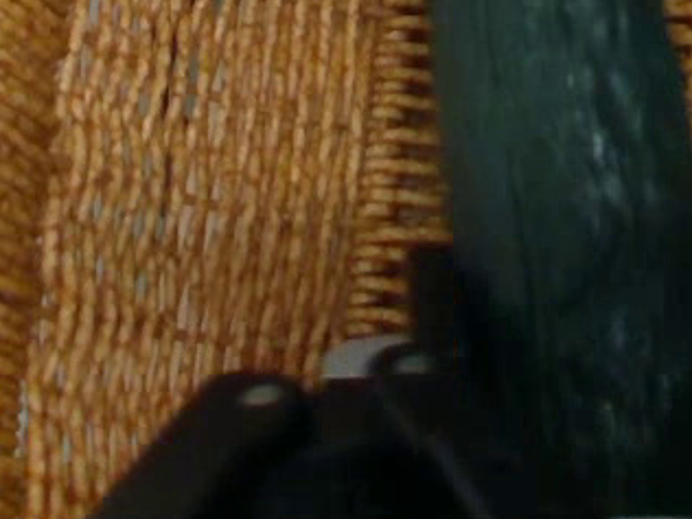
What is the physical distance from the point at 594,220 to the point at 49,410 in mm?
91

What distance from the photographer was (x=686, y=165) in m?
0.171

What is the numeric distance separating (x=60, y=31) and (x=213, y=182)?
0.037m

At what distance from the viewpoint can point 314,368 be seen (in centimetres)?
23.1

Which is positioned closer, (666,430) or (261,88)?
(666,430)

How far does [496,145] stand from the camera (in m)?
0.173

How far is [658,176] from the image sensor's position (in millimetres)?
168

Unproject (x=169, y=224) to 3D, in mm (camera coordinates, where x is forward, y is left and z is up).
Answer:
(226, 30, 6)

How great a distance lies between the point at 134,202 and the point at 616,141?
8.9cm

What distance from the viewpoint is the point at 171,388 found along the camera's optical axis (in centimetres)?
22.2

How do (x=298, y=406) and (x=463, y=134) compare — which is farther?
(x=463, y=134)

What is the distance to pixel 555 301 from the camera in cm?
16.7

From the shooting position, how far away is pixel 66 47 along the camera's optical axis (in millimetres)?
213

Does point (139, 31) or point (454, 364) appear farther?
point (139, 31)

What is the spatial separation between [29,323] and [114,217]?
2.4cm

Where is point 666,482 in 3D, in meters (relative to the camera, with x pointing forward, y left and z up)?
(0.165, -0.040, -0.027)

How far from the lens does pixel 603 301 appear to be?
0.166 m

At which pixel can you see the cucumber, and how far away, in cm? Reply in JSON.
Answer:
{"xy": [561, 79], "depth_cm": 16.9}
